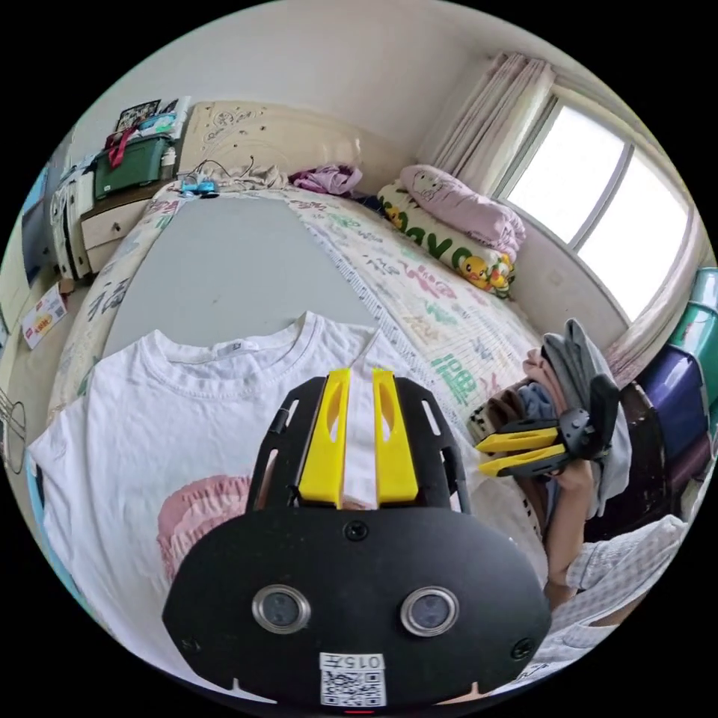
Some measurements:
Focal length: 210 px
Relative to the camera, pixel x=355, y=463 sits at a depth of 246 mm.
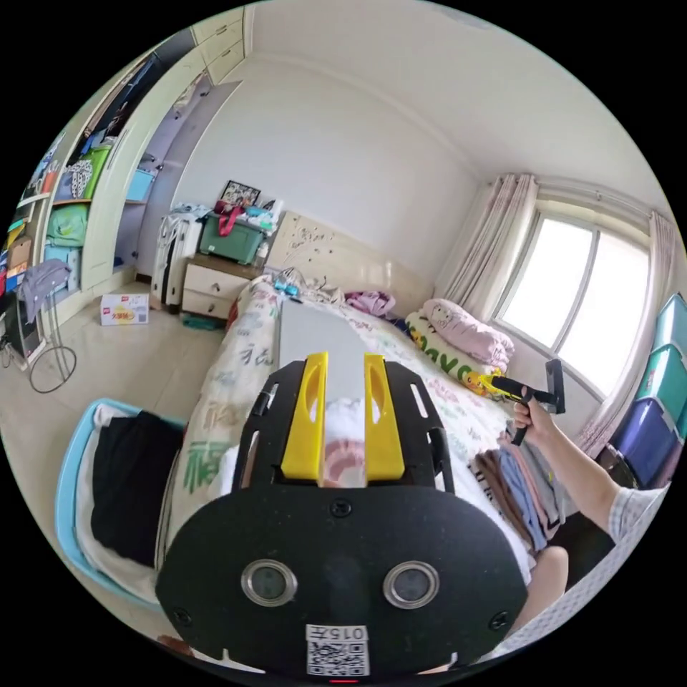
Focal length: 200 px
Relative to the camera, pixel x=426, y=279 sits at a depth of 2587 mm.
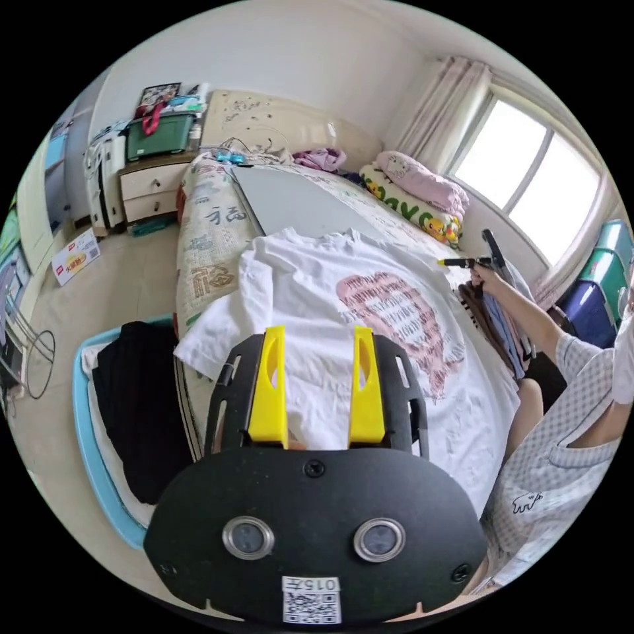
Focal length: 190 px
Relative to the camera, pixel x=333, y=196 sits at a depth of 846 mm.
